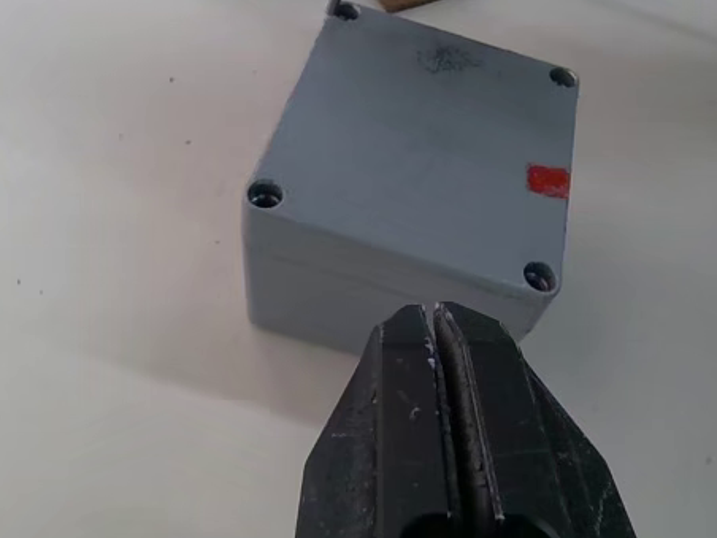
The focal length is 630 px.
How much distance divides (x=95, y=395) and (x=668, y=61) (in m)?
0.265

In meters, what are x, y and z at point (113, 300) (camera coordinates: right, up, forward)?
(-0.069, -0.009, 0.176)

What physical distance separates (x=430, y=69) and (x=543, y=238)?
56 millimetres

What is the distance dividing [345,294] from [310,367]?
3.4 centimetres

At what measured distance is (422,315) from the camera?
86 millimetres

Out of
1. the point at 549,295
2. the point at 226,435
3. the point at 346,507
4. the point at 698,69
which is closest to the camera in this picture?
the point at 346,507

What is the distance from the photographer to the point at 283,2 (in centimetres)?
25.3

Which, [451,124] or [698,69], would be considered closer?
[451,124]

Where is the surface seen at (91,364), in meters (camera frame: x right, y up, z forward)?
(-0.071, -0.025, 0.166)

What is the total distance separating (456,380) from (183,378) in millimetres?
112

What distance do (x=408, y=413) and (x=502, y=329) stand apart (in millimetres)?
21

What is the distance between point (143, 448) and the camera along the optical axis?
15.7cm

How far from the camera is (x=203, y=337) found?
0.174 m

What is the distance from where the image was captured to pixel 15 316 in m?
0.170

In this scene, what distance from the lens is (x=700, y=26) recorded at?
0.290m

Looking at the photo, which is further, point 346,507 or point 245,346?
point 245,346

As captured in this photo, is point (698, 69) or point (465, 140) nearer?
point (465, 140)

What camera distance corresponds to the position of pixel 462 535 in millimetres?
60

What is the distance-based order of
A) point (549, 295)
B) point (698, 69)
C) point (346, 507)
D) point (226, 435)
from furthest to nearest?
point (698, 69), point (226, 435), point (549, 295), point (346, 507)

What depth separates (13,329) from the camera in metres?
0.168

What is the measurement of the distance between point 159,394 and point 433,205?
8.8cm

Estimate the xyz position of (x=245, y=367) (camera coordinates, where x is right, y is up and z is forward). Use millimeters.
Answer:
(-31, -27, 172)

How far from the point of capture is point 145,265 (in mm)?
183
